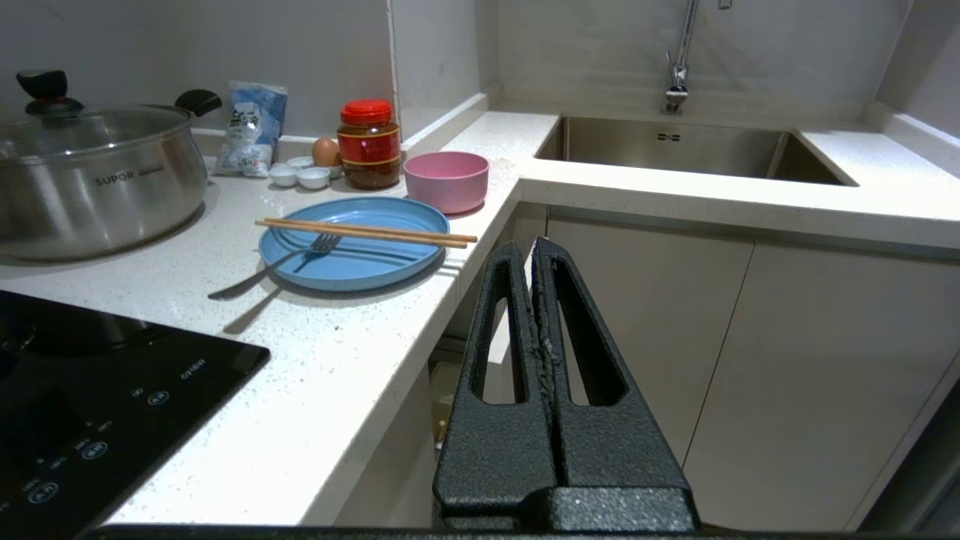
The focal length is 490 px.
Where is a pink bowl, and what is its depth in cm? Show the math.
Pixel: (446, 181)
Edge pixels: (406, 183), (487, 183)
Size in the image = 487 - 406 = 81 px
True size ≈ 10.5 cm
Distance from the camera = focal length × true size / size in the image = 490 × 10.5 / 81 = 63.5 cm
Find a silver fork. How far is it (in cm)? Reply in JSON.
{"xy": [274, 267], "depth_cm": 47.1}
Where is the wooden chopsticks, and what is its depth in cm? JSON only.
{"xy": [367, 232], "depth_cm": 51.9}
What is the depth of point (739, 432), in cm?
91.6
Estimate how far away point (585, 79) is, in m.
1.22
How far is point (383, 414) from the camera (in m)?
0.36
